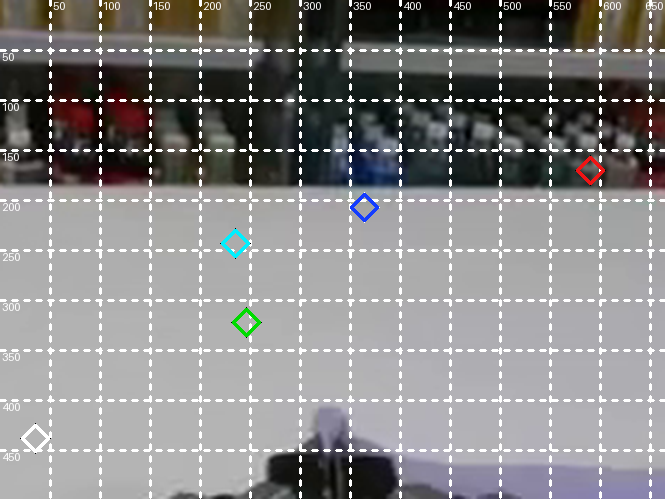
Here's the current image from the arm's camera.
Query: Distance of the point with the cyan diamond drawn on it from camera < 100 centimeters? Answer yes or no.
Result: yes
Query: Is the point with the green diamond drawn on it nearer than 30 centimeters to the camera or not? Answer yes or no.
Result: no
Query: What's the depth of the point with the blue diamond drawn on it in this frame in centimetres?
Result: 55.4 centimeters
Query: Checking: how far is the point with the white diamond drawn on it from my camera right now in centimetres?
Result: 31.4 centimeters
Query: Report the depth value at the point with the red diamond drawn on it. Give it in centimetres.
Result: 157.0 centimeters
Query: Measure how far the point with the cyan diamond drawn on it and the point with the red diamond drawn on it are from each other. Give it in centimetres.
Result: 119.5 centimeters
